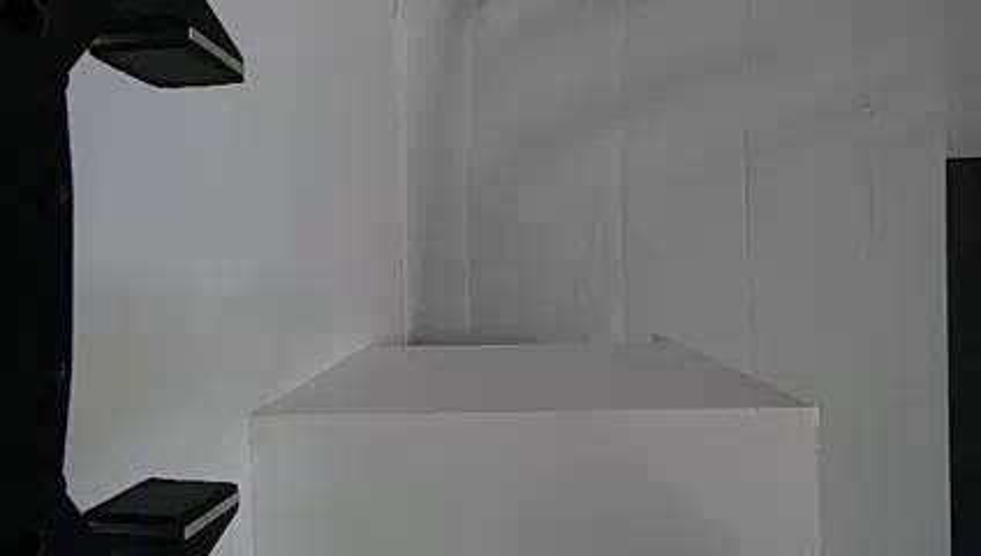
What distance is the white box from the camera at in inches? 13.8
